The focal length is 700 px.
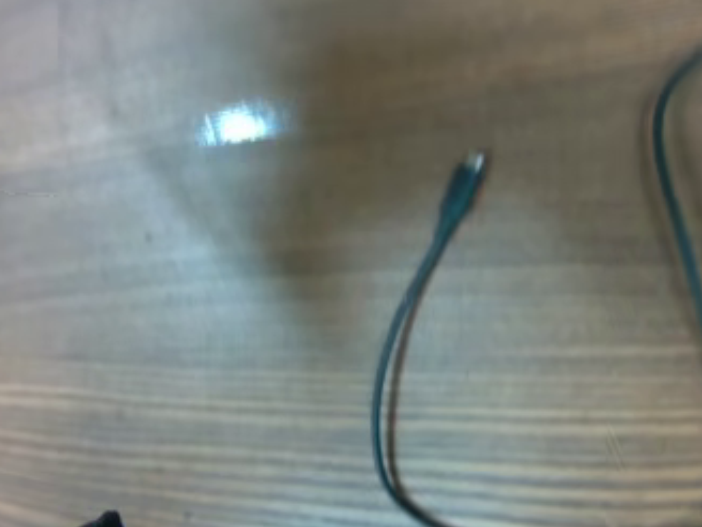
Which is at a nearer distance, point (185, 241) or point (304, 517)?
point (304, 517)

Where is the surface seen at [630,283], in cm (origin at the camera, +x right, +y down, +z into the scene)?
(11.4, 0.8, 27.0)

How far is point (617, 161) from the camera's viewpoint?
27.6cm

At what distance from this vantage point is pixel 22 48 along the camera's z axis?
1.588ft

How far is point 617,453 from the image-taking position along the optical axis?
0.876ft

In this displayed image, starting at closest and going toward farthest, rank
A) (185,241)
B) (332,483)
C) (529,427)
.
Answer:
(529,427)
(332,483)
(185,241)

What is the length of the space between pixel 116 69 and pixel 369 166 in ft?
0.606

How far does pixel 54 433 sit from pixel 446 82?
1.033ft

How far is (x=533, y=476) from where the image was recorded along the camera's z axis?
28.5 cm

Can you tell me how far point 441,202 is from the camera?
31.6 centimetres

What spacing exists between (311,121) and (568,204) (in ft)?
0.460

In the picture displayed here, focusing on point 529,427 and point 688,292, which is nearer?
point 688,292

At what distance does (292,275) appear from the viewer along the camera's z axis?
1.180 ft

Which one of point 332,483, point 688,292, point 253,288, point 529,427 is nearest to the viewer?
point 688,292

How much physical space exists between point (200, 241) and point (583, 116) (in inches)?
8.41

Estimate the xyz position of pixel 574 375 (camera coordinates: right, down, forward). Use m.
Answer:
(0.094, 0.047, 0.279)

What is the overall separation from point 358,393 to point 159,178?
6.80 inches

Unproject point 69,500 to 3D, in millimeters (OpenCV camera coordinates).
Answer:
(-165, 142, 436)

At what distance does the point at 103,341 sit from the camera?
1.401 ft

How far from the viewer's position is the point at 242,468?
0.368 m

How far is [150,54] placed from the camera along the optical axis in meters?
0.423

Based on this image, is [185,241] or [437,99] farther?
[185,241]

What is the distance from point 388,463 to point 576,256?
0.429 ft
